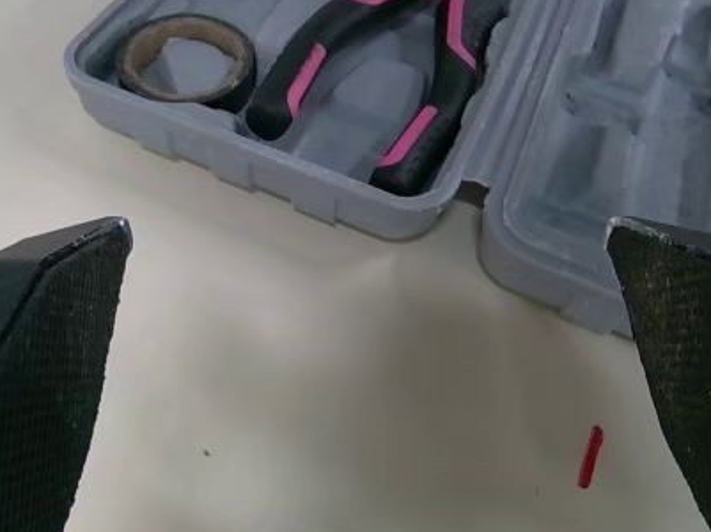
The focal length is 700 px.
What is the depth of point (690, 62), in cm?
24.0
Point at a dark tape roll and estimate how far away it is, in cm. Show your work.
Position in the image: (146, 41)
Opposite edges: (117, 48), (255, 69)
Span in the image = sqrt((255 - 117)^2 + (69 - 48)^2) = 140 px
Physical span: about 4.4 cm
Depth = focal length * physical span / span in the image = 700 * 4.4 / 140 = 22.0 cm
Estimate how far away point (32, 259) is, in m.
0.076
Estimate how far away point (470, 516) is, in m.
0.150
